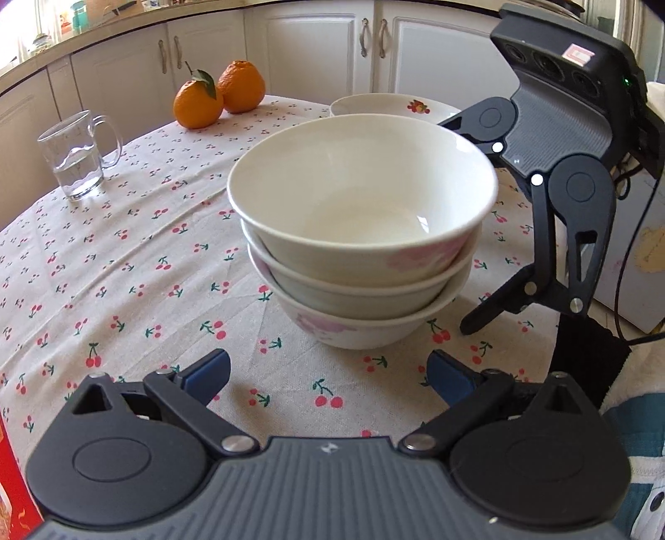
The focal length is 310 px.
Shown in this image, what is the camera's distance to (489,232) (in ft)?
0.774

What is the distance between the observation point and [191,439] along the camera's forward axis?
56 mm

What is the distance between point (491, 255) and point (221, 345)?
0.661ft

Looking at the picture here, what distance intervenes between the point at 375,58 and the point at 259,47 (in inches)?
21.87

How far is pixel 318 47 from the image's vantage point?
35.11 inches

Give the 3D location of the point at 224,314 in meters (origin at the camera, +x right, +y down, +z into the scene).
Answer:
(-0.063, 0.021, 0.180)

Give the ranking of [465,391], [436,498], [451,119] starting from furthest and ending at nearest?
[451,119], [465,391], [436,498]

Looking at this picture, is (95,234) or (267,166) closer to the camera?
(267,166)

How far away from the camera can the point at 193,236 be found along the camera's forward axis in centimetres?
23.0

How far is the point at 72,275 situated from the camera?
19.9 centimetres

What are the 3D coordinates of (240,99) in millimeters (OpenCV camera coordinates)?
(-140, -285, 418)

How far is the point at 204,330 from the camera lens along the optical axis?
6.77 inches

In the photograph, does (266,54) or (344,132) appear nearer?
(344,132)

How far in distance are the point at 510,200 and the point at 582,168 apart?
0.164 metres

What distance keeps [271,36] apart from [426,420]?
4.477 feet

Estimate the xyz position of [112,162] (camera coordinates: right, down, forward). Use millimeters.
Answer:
(-308, -166, 337)

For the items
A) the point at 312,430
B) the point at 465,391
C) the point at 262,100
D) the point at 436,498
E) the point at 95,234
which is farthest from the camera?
the point at 262,100

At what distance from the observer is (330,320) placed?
0.117m

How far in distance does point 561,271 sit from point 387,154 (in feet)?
0.578

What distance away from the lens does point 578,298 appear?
11.2 cm

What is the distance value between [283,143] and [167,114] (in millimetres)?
1158

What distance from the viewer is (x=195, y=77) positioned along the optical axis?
1.122ft

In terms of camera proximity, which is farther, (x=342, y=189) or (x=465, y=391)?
(x=342, y=189)
